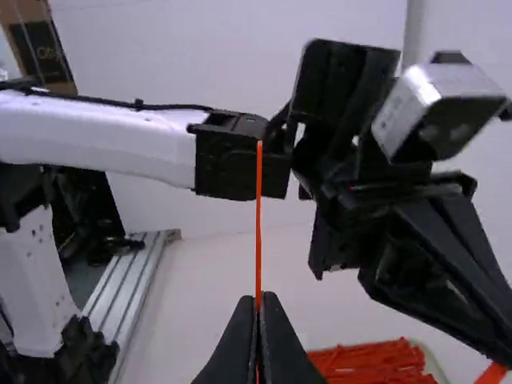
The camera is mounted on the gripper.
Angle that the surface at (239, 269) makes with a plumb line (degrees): 90°
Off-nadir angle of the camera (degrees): 64°
